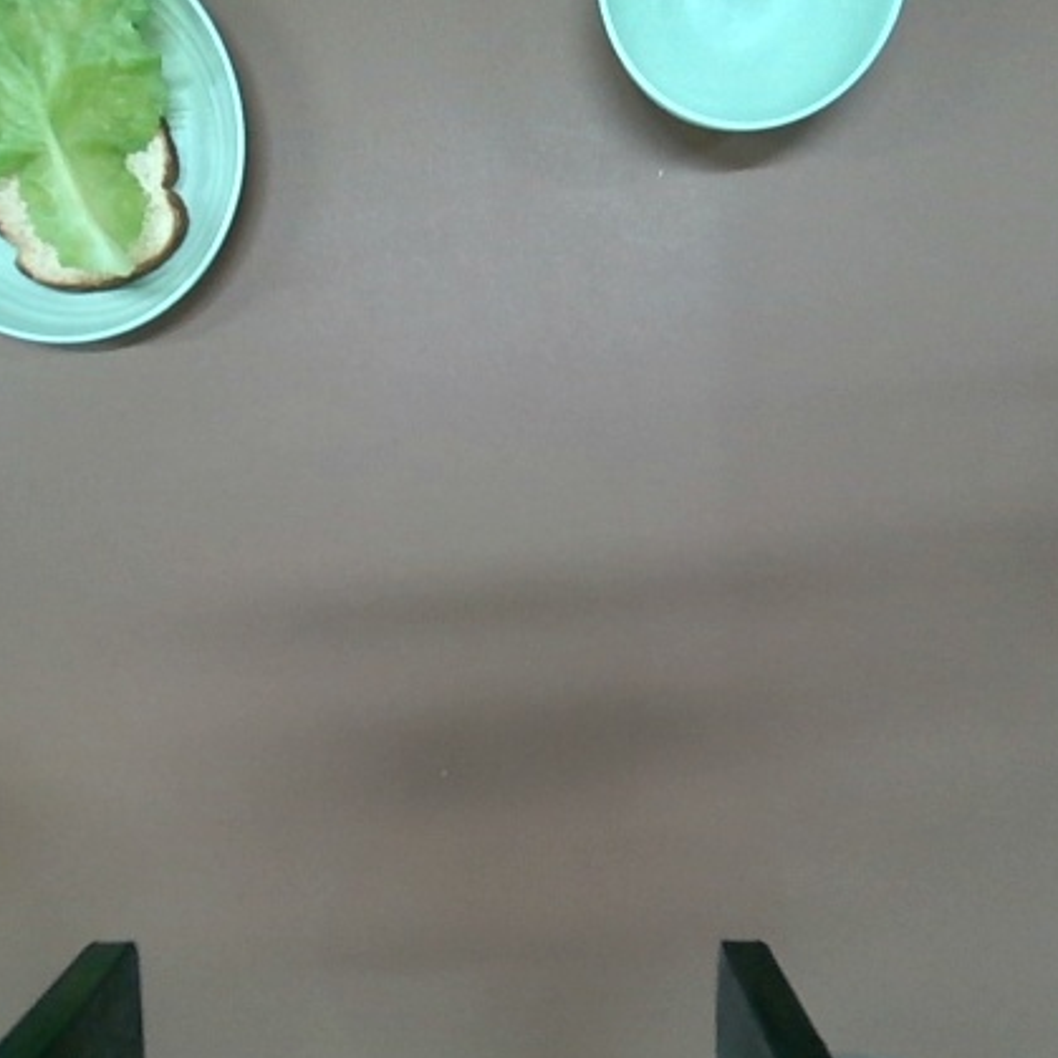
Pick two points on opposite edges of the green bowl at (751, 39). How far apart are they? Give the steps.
Real span ≈ 11.5 cm
Edges: (617, 55), (879, 55)
Apparent span = 879 - 617 = 262 px
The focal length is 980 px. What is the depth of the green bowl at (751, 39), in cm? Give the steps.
Distance from the camera = focal length × real span / apparent span = 980 × 11.5 / 262 = 43.0 cm
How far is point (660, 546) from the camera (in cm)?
53.0
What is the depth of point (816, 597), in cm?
53.1
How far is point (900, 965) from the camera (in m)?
0.574
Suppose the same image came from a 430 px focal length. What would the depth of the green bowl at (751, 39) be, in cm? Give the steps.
Distance from the camera = focal length × real span / apparent span = 430 × 11.5 / 262 = 18.9 cm
